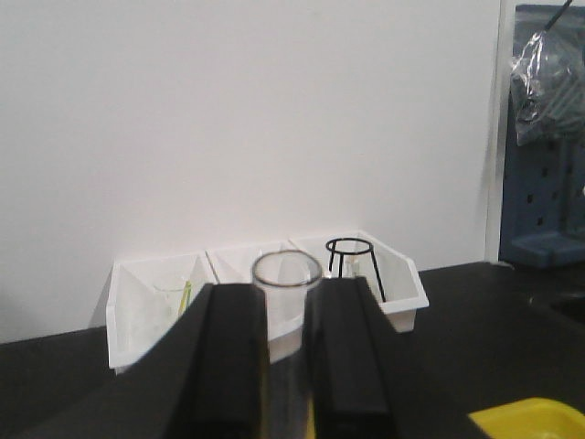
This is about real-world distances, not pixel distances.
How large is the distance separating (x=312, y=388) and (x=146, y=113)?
0.700 m

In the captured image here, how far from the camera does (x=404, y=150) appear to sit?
893 millimetres

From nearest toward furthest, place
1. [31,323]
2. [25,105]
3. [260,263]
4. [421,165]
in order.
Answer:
[260,263] < [25,105] < [31,323] < [421,165]

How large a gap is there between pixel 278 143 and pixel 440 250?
434 millimetres

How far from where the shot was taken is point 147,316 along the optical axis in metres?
0.750

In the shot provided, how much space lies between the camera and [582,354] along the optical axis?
650mm

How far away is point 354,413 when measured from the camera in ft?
0.231

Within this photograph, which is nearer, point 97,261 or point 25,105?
point 25,105

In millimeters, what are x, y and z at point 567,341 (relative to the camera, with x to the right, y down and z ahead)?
(429, 212, 684)

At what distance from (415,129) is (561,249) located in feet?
1.298

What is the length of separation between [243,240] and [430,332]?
13.87 inches

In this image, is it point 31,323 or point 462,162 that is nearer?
point 31,323

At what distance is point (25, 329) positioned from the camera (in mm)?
742

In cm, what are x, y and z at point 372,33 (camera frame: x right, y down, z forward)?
(16.4, -30.4, 82.3)

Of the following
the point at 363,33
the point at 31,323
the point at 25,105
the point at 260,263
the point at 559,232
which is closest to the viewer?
the point at 260,263

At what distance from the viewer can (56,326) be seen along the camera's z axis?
2.484ft

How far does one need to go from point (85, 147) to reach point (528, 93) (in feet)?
2.647

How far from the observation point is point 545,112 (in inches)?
34.09

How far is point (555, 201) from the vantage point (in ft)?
3.290

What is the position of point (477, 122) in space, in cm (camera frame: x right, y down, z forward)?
(40.1, -16.2, 93.2)

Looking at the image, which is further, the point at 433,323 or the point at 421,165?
the point at 421,165

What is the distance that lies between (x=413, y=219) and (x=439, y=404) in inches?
35.35

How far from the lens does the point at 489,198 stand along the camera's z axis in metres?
0.979
